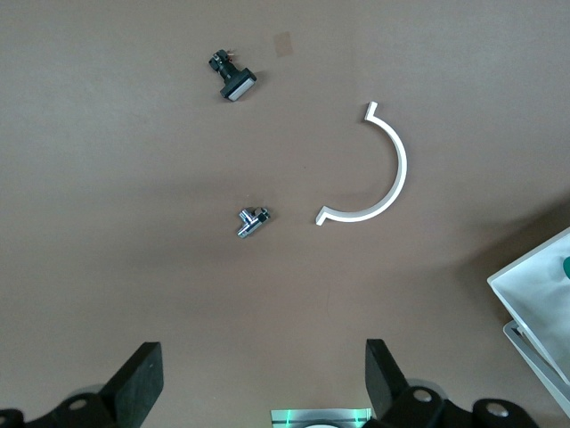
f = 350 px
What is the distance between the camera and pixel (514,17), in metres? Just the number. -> 0.450
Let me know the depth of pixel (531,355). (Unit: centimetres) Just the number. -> 50.9
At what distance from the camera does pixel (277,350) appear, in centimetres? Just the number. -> 62.6
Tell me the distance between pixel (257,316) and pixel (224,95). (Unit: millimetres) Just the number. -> 368
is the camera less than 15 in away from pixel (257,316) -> nope
